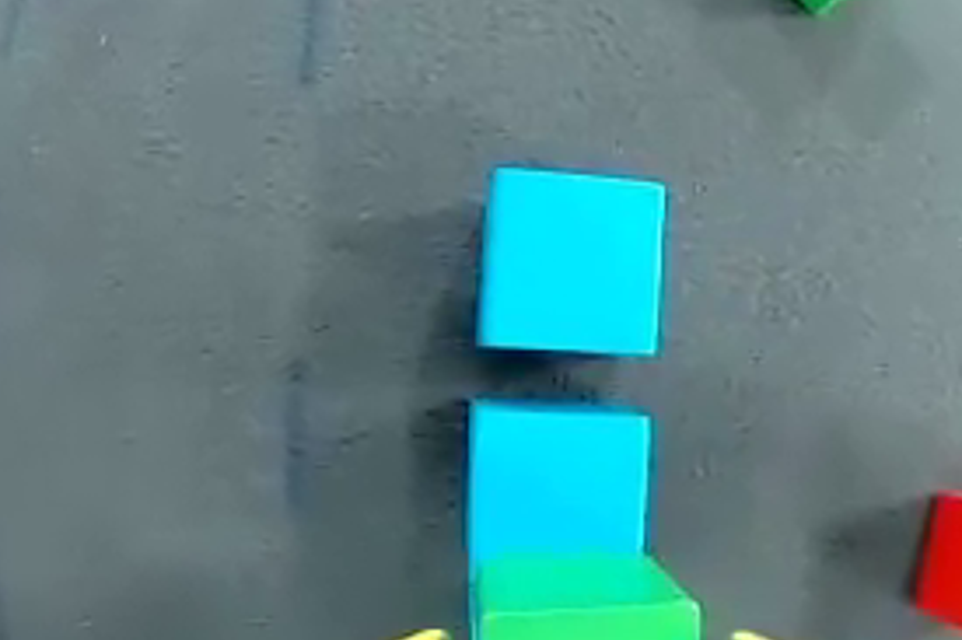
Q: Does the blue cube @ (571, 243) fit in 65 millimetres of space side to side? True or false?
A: true
